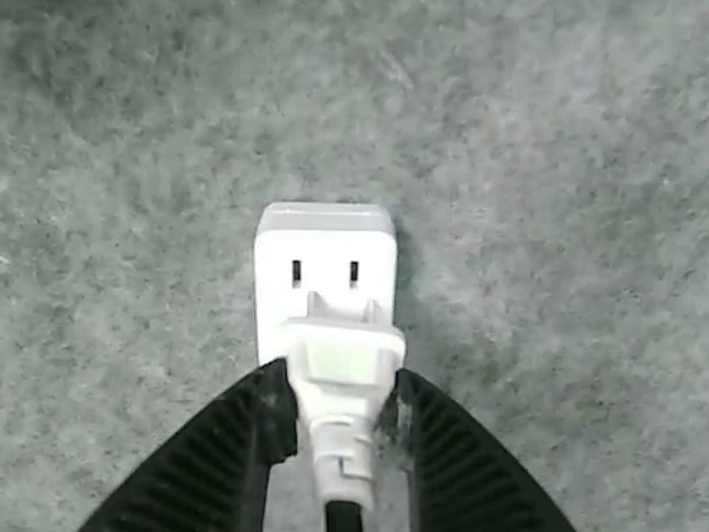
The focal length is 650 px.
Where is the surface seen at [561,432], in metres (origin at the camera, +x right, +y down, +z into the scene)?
(0.059, 0.047, 0.184)

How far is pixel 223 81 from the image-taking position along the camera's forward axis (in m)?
0.14

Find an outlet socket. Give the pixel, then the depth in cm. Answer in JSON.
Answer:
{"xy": [325, 250], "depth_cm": 13.7}

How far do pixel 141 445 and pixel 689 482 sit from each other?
0.16m

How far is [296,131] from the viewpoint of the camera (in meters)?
0.15

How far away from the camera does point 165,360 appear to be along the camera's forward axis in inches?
6.79

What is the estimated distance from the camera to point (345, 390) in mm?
124

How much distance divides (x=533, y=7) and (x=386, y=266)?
62mm

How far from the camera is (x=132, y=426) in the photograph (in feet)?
0.59

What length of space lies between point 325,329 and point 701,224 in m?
0.10

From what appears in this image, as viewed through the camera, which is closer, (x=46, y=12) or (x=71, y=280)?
(x=46, y=12)

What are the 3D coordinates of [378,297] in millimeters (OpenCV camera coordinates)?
(5, 7, 142)

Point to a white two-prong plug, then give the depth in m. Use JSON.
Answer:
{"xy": [339, 364], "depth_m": 0.127}

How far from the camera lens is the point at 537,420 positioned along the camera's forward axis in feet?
0.60

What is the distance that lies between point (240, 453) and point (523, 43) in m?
0.10

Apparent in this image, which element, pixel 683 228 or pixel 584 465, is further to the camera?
pixel 584 465

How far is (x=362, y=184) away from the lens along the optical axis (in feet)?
0.50

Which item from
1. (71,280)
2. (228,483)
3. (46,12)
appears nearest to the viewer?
(228,483)

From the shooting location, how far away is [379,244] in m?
0.14
